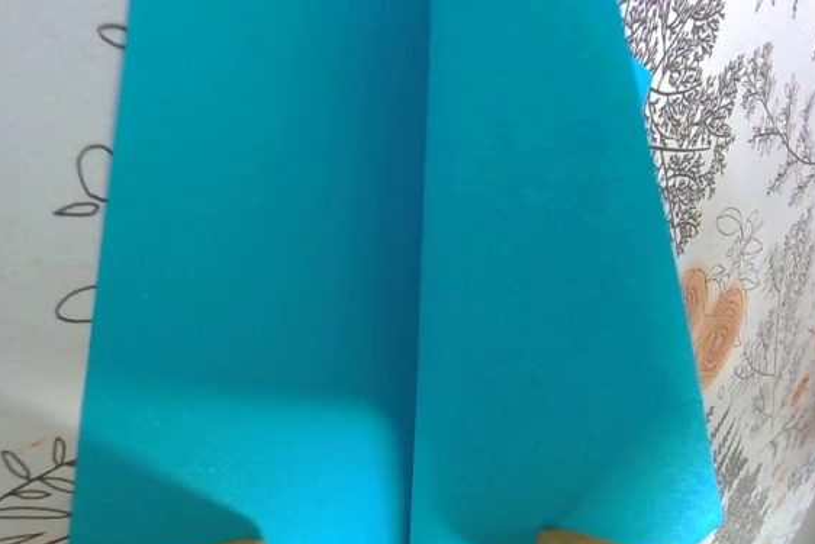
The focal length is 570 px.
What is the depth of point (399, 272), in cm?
9.0
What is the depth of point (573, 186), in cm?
8.1
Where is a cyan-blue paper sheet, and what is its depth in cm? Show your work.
Pixel: (270, 398)
Endpoints: (92, 348), (691, 348)
Apparent size = 691 - 92 = 599 px
Physical size ≈ 8.3 cm
Depth = focal length × physical size / apparent size = 570 × 8.3 / 599 = 7.9 cm
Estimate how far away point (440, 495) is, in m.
0.10
